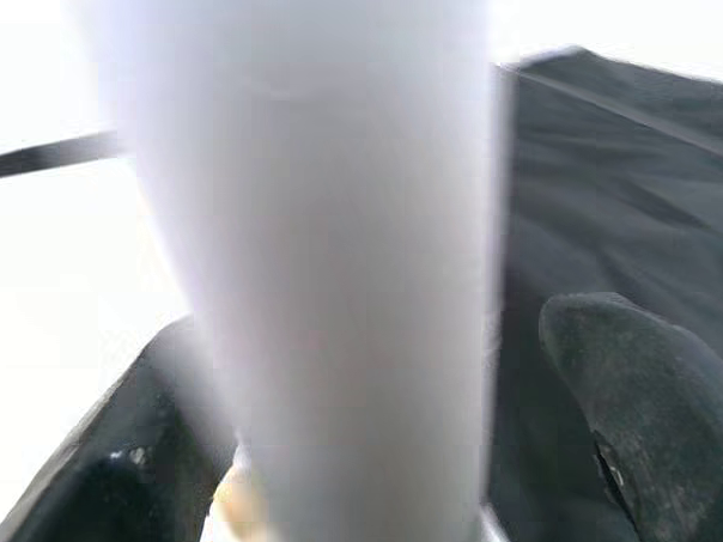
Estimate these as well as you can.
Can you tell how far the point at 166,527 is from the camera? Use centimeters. Roughly 6.5 cm.
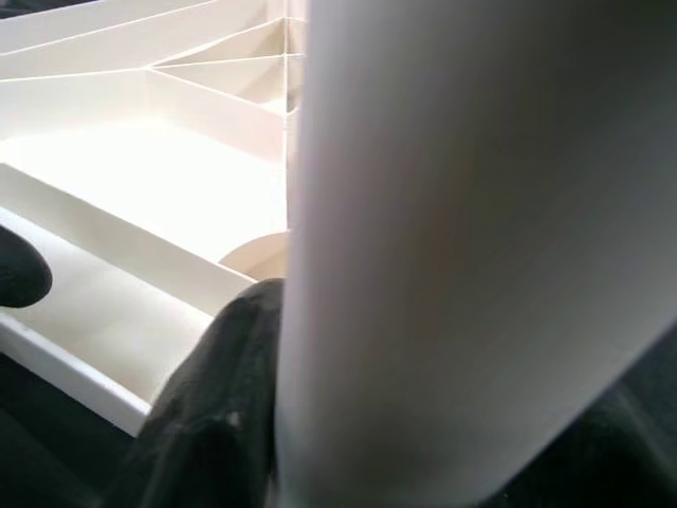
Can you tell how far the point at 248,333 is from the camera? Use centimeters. Roughly 6.5 cm.
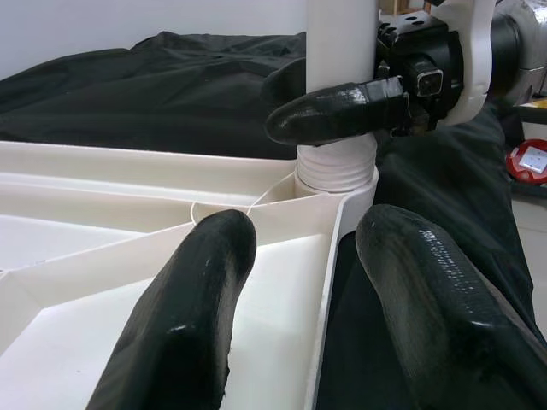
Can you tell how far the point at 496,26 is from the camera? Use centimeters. Roughly 18.0 cm.
